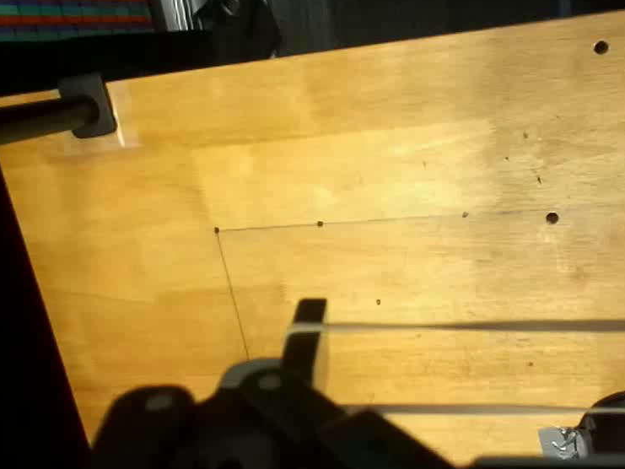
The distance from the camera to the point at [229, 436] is 112 millimetres.
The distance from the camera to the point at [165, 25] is 1434 millimetres.
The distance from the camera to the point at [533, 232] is 486 millimetres.
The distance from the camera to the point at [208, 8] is 1394 millimetres.
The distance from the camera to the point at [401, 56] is 477 millimetres.
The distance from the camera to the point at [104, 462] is 96 millimetres.
